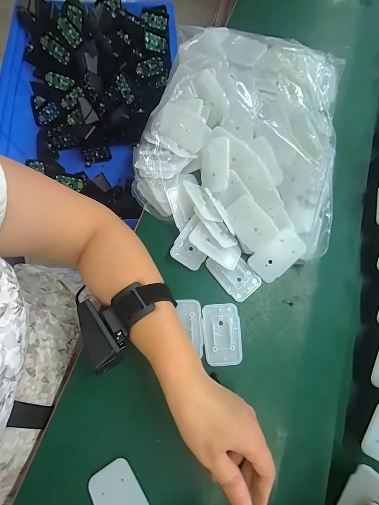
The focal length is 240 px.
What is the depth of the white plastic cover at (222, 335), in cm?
28.7
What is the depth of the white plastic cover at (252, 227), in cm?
30.6
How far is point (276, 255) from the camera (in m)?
0.300
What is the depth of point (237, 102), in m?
0.290
